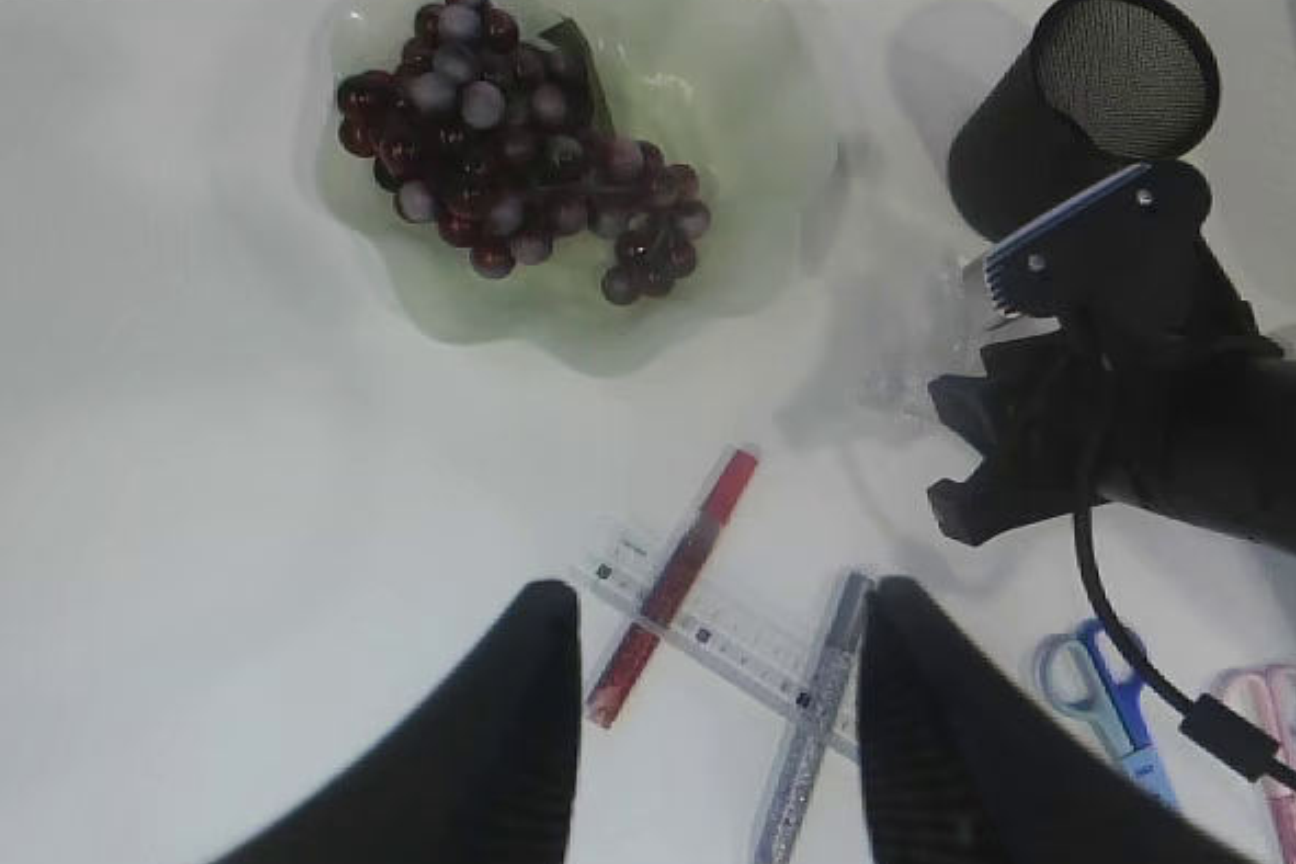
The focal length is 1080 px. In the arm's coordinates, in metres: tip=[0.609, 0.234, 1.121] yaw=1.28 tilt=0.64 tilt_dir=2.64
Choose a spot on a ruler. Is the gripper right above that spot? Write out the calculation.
Ruler: at (724, 637)
Where the gripper would land: (585, 655)
Offset right in the image ~ 0.059 m
Offset up in the image ~ 0.007 m
Image right, in the arm's axes = (cos(yaw), sin(yaw)) = (cos(1.28), sin(1.28)) = (0.287, 0.958)
Image up, in the arm's axes = (-sin(yaw), cos(yaw)) = (-0.958, 0.287)
Move = offset right * image right + offset up * image up = 0.059 * (0.287, 0.958) + 0.007 * (-0.958, 0.287) = (0.010, 0.059) m
New position = tip + move = (0.609, 0.234) + (0.010, 0.059) = (0.619, 0.293) m
Distance to move = sqrt(0.010**2 + 0.059**2) = 0.060 m
Lined up (within 0.02 m)? 0.060 >= 0.02, so no
